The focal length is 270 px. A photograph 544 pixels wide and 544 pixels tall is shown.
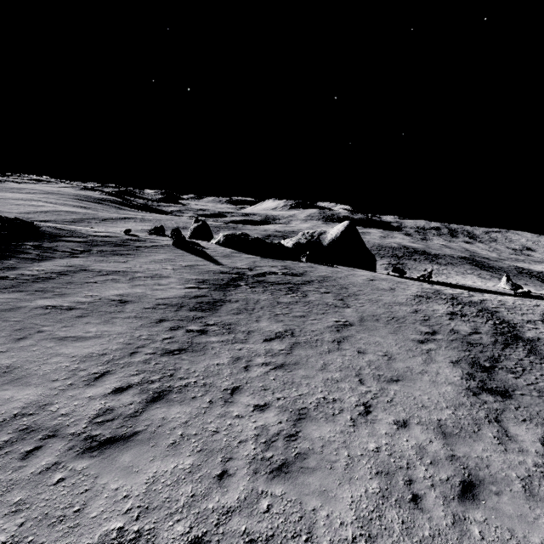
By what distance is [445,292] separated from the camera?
81.4 feet

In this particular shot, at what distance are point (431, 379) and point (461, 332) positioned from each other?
6.96m

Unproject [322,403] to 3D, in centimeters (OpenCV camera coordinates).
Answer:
(156, 404, 838)

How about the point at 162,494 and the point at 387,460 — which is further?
the point at 387,460

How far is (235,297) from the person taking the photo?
16.5 meters

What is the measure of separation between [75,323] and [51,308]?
2053 millimetres

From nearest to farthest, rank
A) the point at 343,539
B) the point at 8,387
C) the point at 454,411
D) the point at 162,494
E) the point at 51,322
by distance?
the point at 343,539 < the point at 162,494 < the point at 8,387 < the point at 454,411 < the point at 51,322

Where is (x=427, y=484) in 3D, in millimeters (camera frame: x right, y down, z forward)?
(3519, 4785, 6137)

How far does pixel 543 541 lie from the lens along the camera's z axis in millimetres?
5230

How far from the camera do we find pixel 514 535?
5289mm

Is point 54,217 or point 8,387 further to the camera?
point 54,217

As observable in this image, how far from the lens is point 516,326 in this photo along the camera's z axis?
17.5 m

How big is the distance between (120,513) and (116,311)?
31.3ft

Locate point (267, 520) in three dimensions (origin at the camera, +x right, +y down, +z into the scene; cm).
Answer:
(-9, 461, 505)

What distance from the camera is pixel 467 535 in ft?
17.0

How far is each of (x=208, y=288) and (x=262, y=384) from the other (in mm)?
9659

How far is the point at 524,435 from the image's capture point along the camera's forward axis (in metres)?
8.00

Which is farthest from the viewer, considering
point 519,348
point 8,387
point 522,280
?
point 522,280

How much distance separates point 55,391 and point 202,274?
12.9 meters

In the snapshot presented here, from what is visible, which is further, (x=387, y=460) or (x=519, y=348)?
(x=519, y=348)

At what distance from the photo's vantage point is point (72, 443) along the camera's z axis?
6.12 meters

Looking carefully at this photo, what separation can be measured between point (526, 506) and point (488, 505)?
90cm

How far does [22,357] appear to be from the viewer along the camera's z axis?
8.87 m
